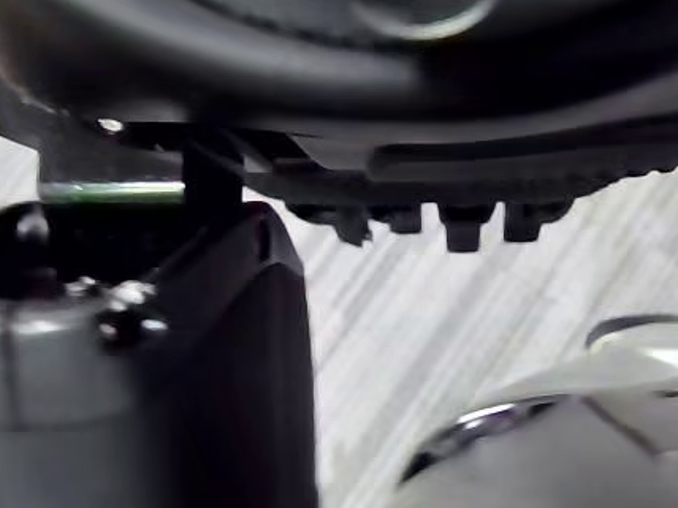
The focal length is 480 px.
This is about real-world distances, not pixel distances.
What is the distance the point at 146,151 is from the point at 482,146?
43mm

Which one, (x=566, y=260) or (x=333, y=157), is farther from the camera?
(x=566, y=260)

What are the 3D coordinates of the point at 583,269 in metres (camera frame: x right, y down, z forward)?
(0.305, 0.020, 0.571)

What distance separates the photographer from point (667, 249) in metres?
0.54

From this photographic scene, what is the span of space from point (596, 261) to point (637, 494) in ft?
1.63

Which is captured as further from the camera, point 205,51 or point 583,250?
point 583,250

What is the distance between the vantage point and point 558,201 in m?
0.08

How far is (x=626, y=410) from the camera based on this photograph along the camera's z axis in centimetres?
18.0

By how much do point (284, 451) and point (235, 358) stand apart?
17mm

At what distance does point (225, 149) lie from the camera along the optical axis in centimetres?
6.4

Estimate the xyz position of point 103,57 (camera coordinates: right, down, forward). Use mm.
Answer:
(-25, -21, 54)

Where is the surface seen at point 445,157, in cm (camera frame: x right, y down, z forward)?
(1.5, -1.3, 6.5)

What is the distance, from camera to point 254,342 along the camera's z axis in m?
0.06

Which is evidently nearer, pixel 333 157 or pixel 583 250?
pixel 333 157

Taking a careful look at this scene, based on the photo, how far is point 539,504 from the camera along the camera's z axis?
13.8cm

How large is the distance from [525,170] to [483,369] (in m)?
0.58

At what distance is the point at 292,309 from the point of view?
0.07 metres

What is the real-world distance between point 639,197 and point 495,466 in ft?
1.72

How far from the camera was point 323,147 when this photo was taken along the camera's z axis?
63mm

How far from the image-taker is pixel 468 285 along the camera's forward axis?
0.62 metres

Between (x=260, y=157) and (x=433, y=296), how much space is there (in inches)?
23.07
